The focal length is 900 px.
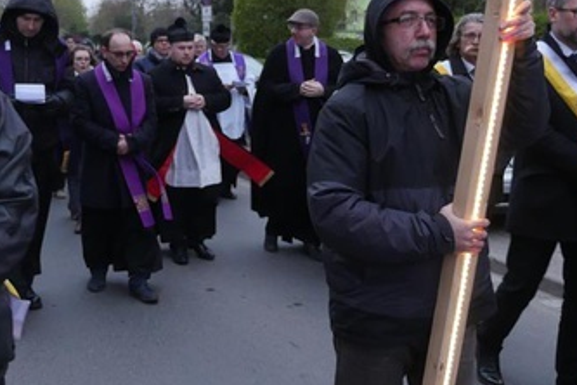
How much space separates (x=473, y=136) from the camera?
2.63 meters

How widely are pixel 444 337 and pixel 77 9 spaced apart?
74857 mm

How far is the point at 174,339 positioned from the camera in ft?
19.1

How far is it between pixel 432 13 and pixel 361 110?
412 mm

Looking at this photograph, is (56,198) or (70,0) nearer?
(56,198)

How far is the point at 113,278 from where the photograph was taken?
24.3 feet

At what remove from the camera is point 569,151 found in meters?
4.49

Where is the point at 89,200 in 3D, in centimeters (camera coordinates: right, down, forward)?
(-151, 6, 673)

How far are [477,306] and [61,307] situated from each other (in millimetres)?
4143

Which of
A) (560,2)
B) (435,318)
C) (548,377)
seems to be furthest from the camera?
(548,377)

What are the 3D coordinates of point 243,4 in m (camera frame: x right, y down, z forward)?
(-1.46, -6.10, 28.80)

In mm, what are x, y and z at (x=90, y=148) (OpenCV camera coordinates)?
(-1503, -335, 6742)

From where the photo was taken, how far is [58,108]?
6300mm

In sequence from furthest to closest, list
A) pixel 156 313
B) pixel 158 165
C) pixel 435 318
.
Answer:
pixel 158 165 → pixel 156 313 → pixel 435 318

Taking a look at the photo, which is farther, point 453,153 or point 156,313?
point 156,313

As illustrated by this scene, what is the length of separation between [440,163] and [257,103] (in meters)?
5.46

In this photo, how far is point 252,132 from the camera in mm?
8432

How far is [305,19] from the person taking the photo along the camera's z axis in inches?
306

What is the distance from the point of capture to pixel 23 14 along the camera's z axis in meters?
6.06

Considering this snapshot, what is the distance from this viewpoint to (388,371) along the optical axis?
2.98m

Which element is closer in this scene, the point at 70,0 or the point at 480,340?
the point at 480,340

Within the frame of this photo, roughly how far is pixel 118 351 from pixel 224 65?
5442 millimetres

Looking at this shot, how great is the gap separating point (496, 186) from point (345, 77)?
4.73 m
